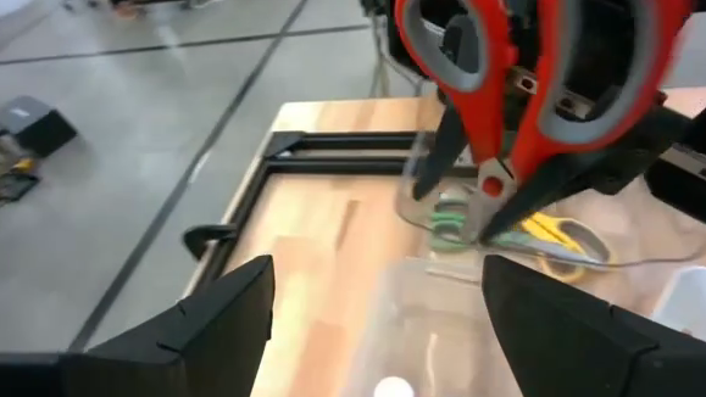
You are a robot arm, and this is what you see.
The range from the camera to the spot at pixel (46, 274) is 1.84 m.
Seen from the camera, the spot at pixel (599, 145) lies at a depth of 0.14 m.
The depth of the spot at pixel (24, 174) is 2.44 m.
Seen from the camera, the spot at pixel (88, 312) lies at a depth of 1.63 m.
